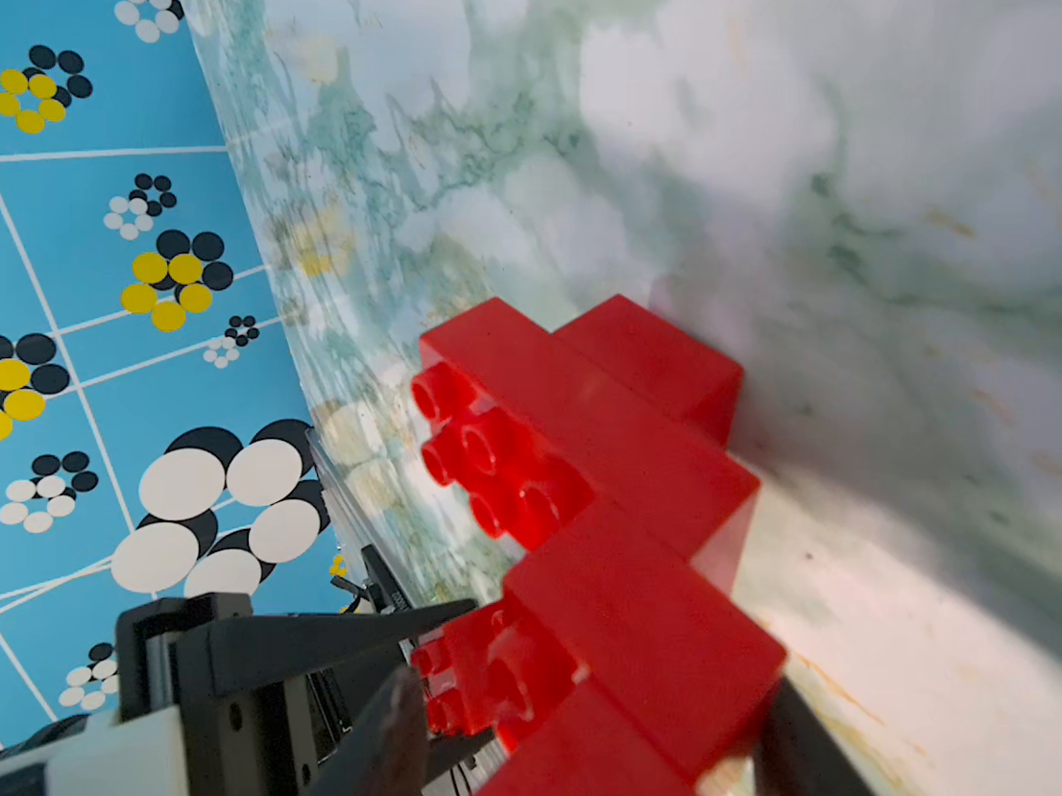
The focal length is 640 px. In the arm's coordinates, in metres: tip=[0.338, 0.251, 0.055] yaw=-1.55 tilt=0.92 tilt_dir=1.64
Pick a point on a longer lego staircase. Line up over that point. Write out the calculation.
Longer lego staircase: pixel (617, 460)
Going straight down, the gripper lands at: (776, 550)
Error right in the picture ≈ -0.013 m
Error up in the picture ≈ 0.025 m
Picture right, in the arm's axes = (cos(yaw), sin(yaw)) = (cos(-1.55), sin(-1.55)) = (0.021, -1.000)
Picture up, in the arm's axes = (-sin(yaw), cos(yaw)) = (1.000, 0.021)
Move = error right · picture right + error up · picture up = -0.013 · (0.021, -1.000) + 0.025 · (1.000, 0.021) = (0.025, 0.014) m
Goal = tip + move = (0.338, 0.251) + (0.025, 0.014) = (0.363, 0.265) m
Distance to move = √(0.025² + 0.014²) = 0.029 m
Already lined up (within 0.02 m)? 0.029 ≥ 0.02, so no
